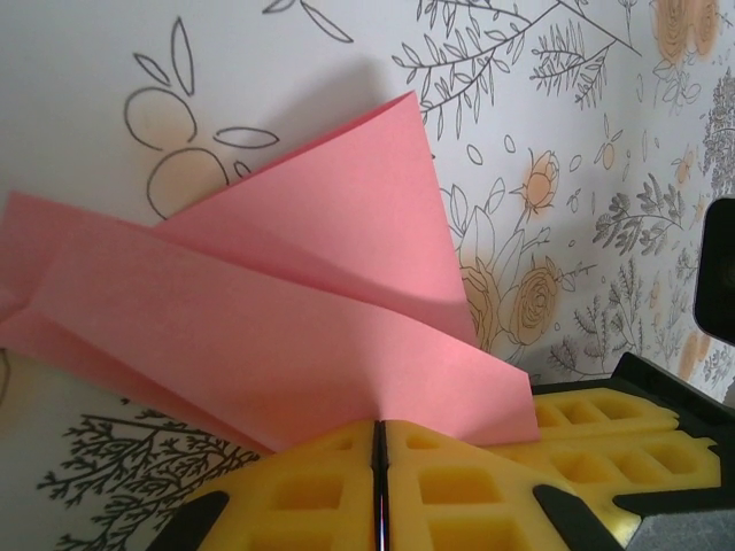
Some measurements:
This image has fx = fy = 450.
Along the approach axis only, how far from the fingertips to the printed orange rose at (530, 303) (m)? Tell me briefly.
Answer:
Still 0.057 m.
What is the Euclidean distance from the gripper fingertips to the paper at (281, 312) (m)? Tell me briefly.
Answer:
About 0.039 m from the paper at (281, 312).
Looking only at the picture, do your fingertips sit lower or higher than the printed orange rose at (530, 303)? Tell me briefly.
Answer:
In the picture, the fingertips appear lower than the printed orange rose at (530, 303).
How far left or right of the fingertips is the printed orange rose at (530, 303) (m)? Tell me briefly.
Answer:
Roughly 0.049 m to the right for the printed orange rose at (530, 303).
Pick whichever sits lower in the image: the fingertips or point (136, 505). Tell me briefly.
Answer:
Point (136, 505) is lower in the image.
